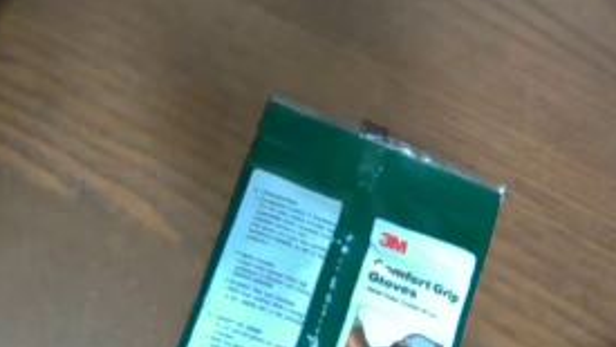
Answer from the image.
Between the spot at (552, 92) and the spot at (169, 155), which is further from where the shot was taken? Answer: My answer is the spot at (552, 92).
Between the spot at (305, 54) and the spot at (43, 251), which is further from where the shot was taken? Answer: My answer is the spot at (305, 54).
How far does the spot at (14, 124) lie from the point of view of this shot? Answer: 0.368 m or so.
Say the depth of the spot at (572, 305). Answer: Looks like 0.423 m.
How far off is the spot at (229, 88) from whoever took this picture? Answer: 0.402 m or so.
